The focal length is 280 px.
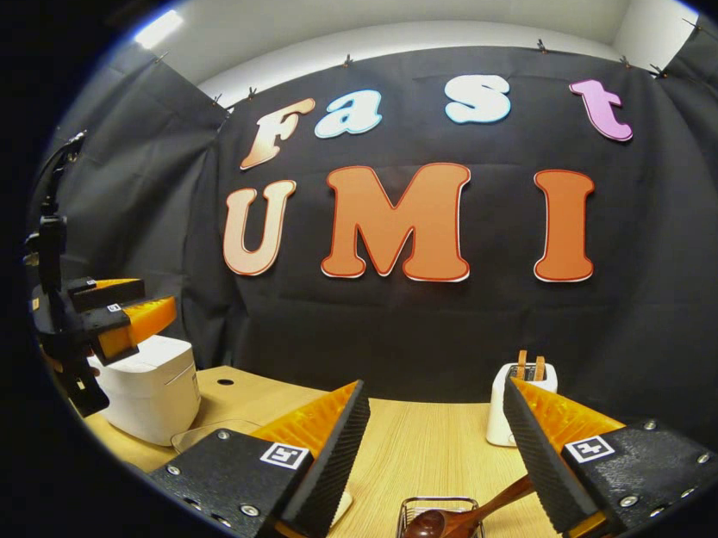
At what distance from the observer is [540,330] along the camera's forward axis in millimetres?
517

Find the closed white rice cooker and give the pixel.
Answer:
(148, 386)

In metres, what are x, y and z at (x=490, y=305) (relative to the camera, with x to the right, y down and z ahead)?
(0.290, 0.096, 0.562)

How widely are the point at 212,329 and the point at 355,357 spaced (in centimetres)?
56.0

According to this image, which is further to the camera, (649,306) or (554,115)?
(554,115)

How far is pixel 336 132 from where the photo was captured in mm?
727

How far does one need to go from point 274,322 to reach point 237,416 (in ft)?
1.073

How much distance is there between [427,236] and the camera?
609mm

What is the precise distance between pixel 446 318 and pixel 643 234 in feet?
1.915

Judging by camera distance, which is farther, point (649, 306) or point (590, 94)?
point (590, 94)

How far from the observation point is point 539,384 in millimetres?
350

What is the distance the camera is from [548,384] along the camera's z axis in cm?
34.4

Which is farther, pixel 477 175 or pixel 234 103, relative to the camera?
pixel 234 103

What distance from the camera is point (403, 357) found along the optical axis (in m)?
0.642

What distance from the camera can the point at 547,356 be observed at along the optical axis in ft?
1.674

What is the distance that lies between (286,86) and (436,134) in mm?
705

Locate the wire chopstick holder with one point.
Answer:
(442, 502)

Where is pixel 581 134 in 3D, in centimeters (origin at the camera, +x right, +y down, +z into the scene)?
(56.5, -42.1, 47.0)

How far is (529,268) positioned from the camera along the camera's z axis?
527mm
